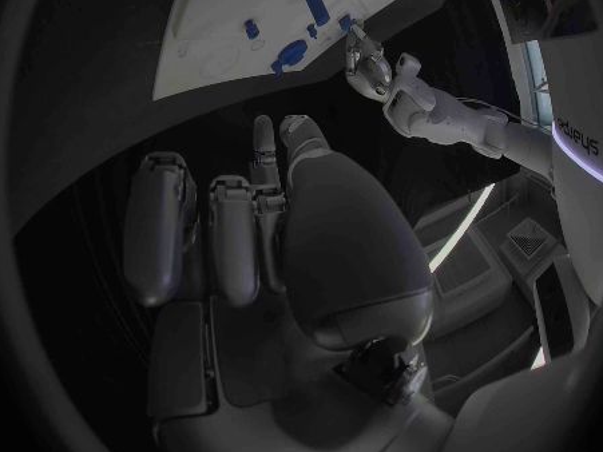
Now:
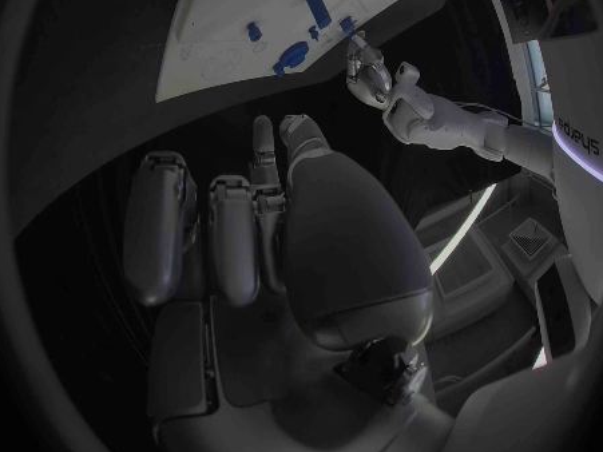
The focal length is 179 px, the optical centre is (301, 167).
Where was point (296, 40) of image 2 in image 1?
[294, 38]
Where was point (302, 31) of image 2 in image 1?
[301, 29]
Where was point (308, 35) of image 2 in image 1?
[306, 33]
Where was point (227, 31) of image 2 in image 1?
[225, 28]
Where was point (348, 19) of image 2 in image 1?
[347, 17]
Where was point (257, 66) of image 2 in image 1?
[255, 64]
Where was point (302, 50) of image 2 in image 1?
[301, 48]
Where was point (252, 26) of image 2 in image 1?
[249, 23]
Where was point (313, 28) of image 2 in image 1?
[311, 26]
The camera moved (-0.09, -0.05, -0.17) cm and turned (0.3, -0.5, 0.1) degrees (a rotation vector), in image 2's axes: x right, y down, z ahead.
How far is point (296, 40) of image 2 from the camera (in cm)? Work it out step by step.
Match in image 1: (294, 38)
Lens distortion: too large to triangulate
Depth by eye: about 29.2 cm
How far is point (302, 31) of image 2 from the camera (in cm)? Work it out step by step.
Match in image 1: (301, 29)
Lens distortion: too large to triangulate
Depth by eye: about 27.3 cm
